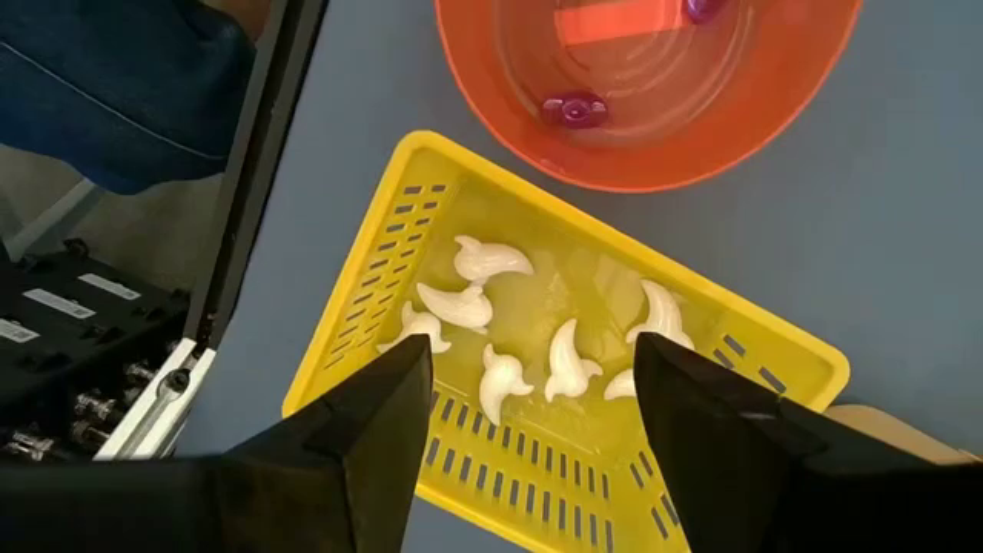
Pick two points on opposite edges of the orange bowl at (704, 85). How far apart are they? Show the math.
True size ≈ 9.8 cm
Edge pixels: (466, 96), (813, 96)
Size in the image = 813 − 466 = 347 px
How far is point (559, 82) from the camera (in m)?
0.186
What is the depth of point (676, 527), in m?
0.182
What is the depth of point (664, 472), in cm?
9.5
